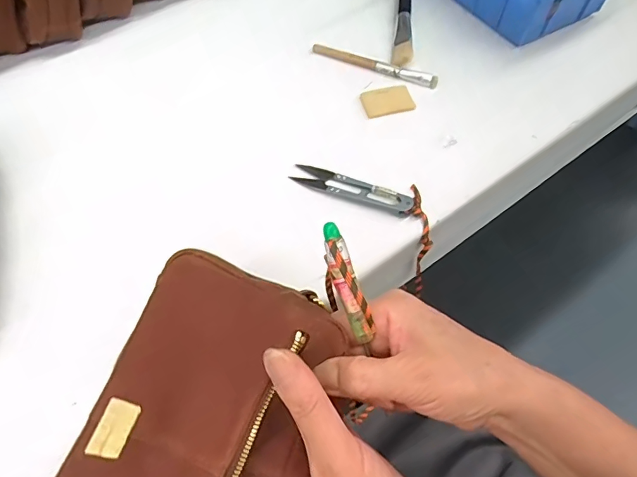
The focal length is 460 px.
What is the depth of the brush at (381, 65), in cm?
46.0
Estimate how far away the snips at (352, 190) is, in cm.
37.9
